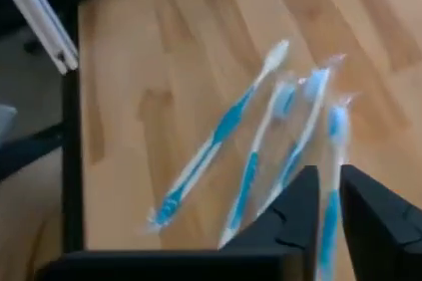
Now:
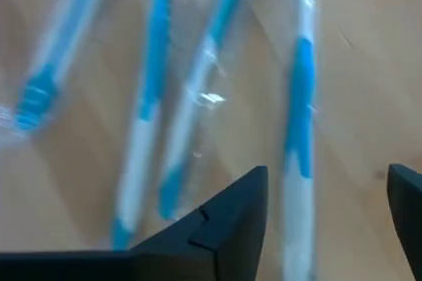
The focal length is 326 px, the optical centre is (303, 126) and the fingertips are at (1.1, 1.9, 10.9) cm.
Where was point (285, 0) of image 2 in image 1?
[326, 167]
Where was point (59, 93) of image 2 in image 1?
[182, 204]
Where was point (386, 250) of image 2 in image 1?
out of view
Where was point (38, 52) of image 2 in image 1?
[176, 180]
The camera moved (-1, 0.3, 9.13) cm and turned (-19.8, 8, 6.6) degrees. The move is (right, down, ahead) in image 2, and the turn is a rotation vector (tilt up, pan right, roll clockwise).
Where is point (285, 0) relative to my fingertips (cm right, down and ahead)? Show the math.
In image 1: (326, 167)
Lens distortion: small
Without the rotation = (326, 167) rotated by (19.8, -8, -6.6) degrees = (278, 53)
Parallax in y = 53 − 0 = 53 px
Pixels from centre = 53 − 126 = -73 px
Depth = (focal length × move down − pixels from centre × move ahead) / parallax = (326 × 0.3 − (-73) × 9.13) / 53 = (97.8 − (-666.49)) / 53 = 764.29 / 53 = 14.4 cm
Right of the camera = (x − centre x) × depth / focal length = (285 − 303) × 14.4 / 326 = -0.8 cm
Down from the camera = (y − centre y) × depth / focal length = (0 − 126) × 14.4 / 326 = -5.6 cm
Offset = (right, down, depth) − fingertips = (-0.8, -5.6, 14.4) − (1.1, 1.9, 10.9) = (-1.9, -7.5, 3.5) cm
Is that point where the fingertips would close? no
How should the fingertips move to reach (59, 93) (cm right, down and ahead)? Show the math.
In image 1: (182, 204)
Lens distortion: small
Without the rotation = (182, 204) rotated by (19.8, -8, -6.6) degrees = (135, 108)
Parallax in x = 135 − 59 = 76 px
Pixels from centre = 135 − 303 = -168 px
Depth = (focal length × move right − pixels from centre × move ahead) / parallax = (326 × (-1) − (-168) × 9.13) / 76 = (-326 − (-1533.84)) / 76 = 1207.84 / 76 = 15.9 cm
Right of the camera ≈ -12.1 cm
Down from the camera ≈ -1.6 cm
Offset = (right, down, depth) − fingertips = (-12.1, -1.6, 15.9) − (1.1, 1.9, 10.9) = (-13.2, -3.5, 5.0) cm
Is that point where the fingertips would close? no
